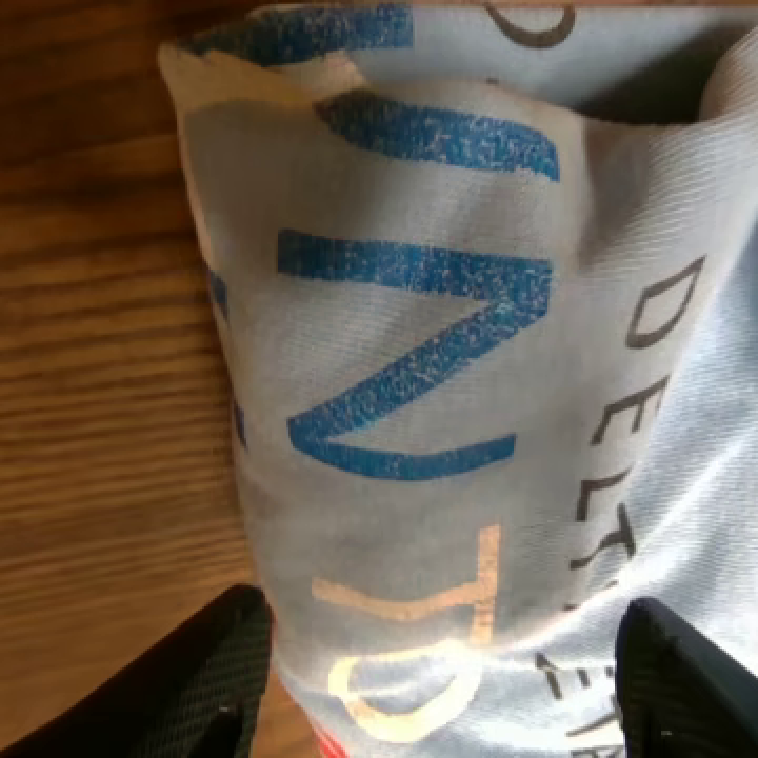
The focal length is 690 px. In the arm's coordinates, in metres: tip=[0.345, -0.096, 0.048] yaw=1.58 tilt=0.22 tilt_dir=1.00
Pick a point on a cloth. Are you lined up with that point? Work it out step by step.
Cloth: pixel (664, 264)
Where the gripper would land: (425, 542)
Offset right in the picture ≈ 0.031 m
Offset up in the picture ≈ 0.046 m
Picture right, in the arm's axes = (cos(yaw), sin(yaw)) = (cos(1.58), sin(1.58)) = (-0.009, 1.000)
Picture up, in the arm's axes = (-sin(yaw), cos(yaw)) = (-1.000, -0.009)
Move = offset right * picture right + offset up * picture up = 0.031 * (-0.009, 1.000) + 0.046 * (-1.000, -0.009) = (-0.046, 0.031) m
Goal = tip + move = (0.345, -0.096) + (-0.046, 0.031) = (0.299, -0.065) m
Length of the move = sqrt((-0.046)^2 + 0.031^2) = 0.055 m
Lined up (within 0.02 m)? 0.055 >= 0.02, so no
